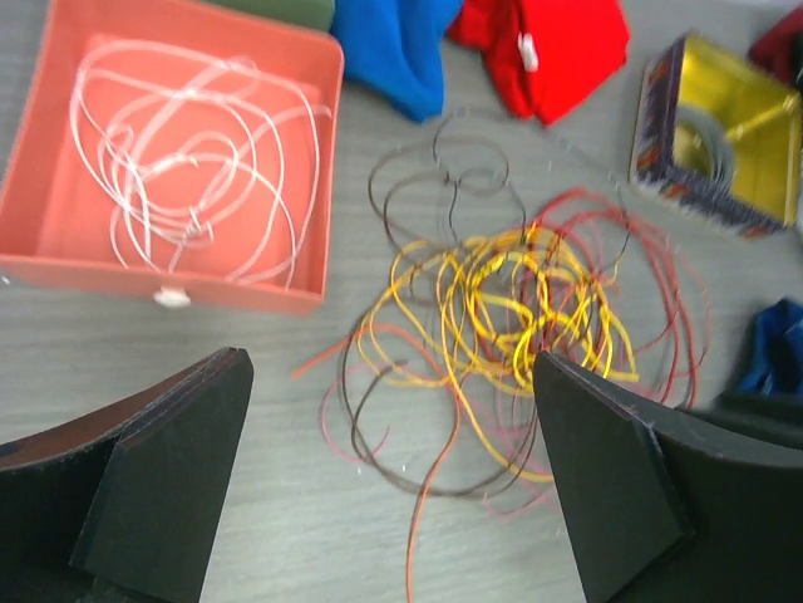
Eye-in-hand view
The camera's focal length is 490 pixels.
The coral plastic box at (57, 210) sideways from the fingers: how far (cm)?
Answer: left by 22.6
Distance of the coral plastic box at (57, 210) from the lens (cm)? Number only.
Answer: 32.5
